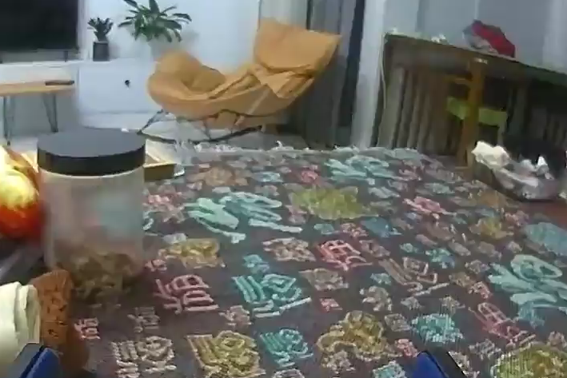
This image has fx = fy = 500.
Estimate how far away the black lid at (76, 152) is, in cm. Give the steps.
True size: about 8.1 cm
Edge pixels: (37, 152), (145, 152)
Apparent size = 145 - 37 = 108 px
Depth = focal length * true size / apparent size = 500 * 8.1 / 108 = 37.5 cm
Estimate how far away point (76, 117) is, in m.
2.836
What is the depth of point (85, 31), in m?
2.806
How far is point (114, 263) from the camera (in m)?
0.382
